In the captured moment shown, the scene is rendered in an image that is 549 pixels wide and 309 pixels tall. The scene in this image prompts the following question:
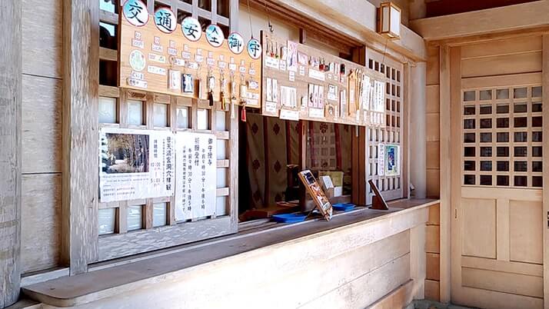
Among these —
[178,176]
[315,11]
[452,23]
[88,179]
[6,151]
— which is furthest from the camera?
[452,23]

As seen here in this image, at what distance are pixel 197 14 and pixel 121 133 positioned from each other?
647mm

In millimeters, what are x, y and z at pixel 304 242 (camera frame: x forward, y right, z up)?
(2400, 156, -453)

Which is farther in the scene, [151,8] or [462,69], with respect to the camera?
[462,69]

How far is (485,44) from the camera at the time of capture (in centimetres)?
411

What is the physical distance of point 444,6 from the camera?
424 centimetres

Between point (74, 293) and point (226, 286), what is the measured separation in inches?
33.3

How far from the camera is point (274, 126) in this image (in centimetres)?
512

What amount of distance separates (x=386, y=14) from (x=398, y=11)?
0.19m

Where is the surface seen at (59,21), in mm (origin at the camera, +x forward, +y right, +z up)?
(1500, -692, 429)

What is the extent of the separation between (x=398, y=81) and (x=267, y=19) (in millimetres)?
1822

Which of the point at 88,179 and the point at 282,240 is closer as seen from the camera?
the point at 88,179

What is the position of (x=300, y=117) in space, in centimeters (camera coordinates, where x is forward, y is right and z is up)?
(271, 15, 21)

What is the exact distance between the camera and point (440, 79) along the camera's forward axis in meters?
4.24

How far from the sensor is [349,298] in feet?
10.4

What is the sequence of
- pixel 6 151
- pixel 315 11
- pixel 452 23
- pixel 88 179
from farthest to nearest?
pixel 452 23 → pixel 315 11 → pixel 88 179 → pixel 6 151

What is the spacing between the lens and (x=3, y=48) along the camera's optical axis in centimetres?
131

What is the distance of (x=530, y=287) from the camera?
12.9 feet

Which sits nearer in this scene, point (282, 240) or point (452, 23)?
point (282, 240)

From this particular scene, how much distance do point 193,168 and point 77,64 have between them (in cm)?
66

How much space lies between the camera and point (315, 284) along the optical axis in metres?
2.84

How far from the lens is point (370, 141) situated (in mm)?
3539

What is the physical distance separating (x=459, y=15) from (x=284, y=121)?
6.82ft
